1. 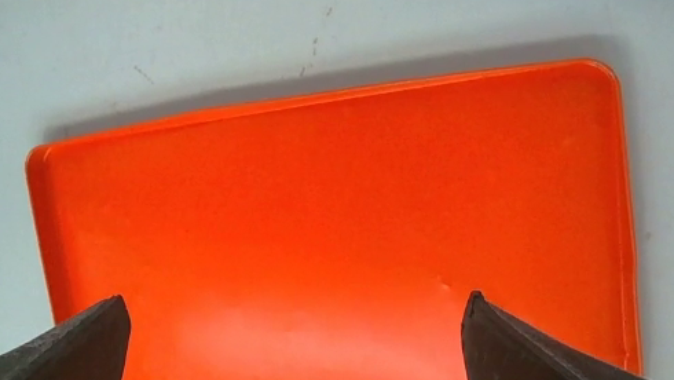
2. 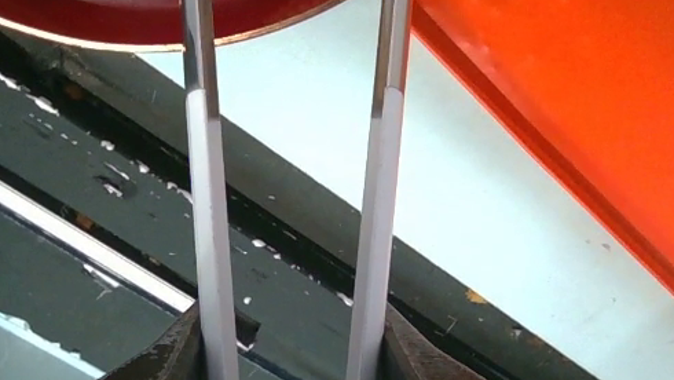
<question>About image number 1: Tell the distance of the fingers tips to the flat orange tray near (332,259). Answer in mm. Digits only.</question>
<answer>168</answer>
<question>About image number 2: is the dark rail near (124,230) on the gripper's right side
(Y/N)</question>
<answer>N</answer>
